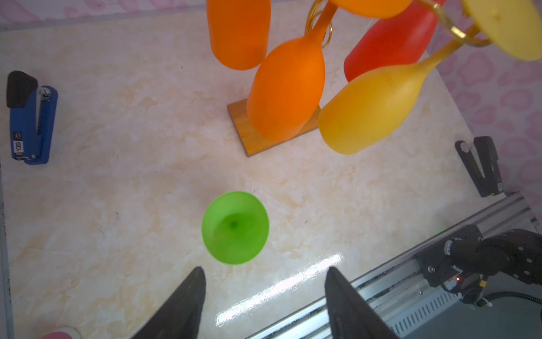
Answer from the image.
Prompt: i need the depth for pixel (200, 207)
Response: Depth: 38.8 centimeters.

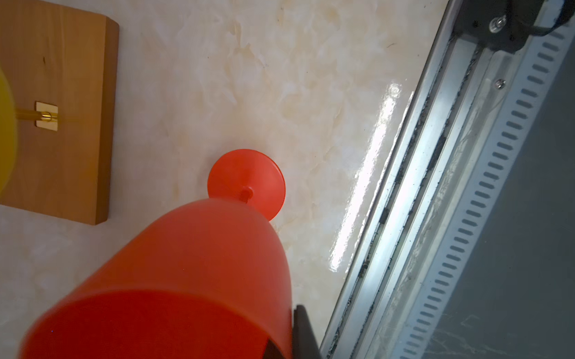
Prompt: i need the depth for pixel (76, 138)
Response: Depth: 25.8 centimeters.

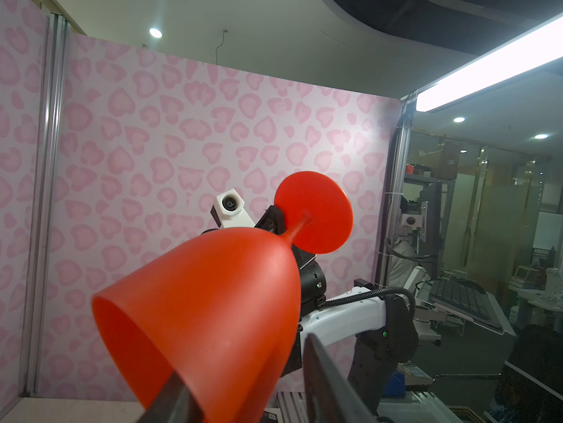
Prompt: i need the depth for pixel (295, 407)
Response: Depth: 72.1 centimeters.

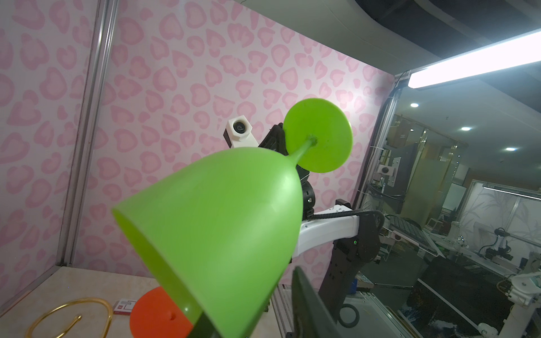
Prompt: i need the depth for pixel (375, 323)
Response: Depth: 76.8 centimeters.

